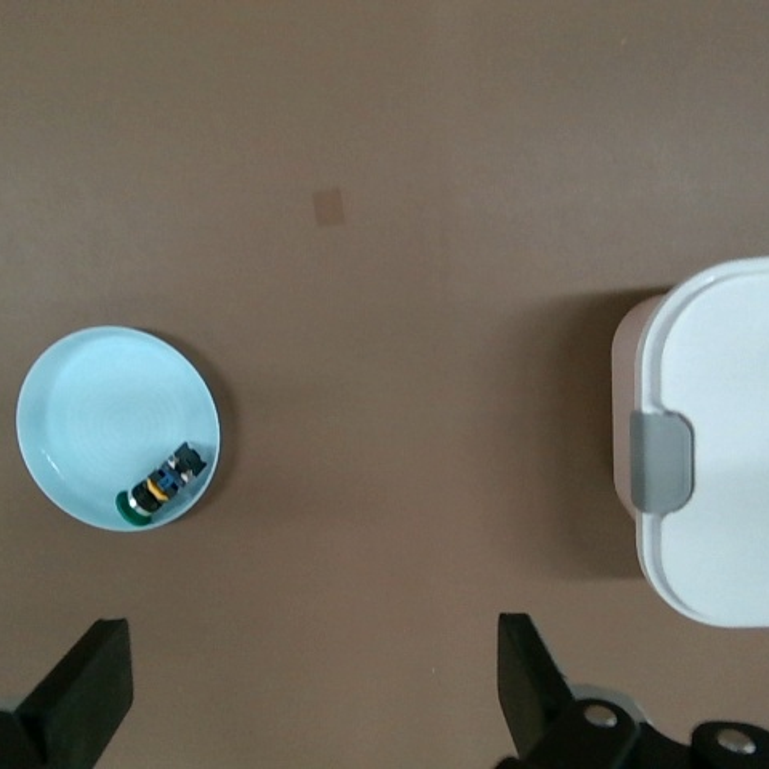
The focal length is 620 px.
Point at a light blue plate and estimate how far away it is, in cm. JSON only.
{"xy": [112, 399], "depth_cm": 56.2}
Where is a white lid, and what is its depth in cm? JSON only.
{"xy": [753, 348], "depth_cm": 36.7}
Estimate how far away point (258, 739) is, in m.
0.61
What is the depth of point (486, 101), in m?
0.50
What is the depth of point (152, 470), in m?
0.57
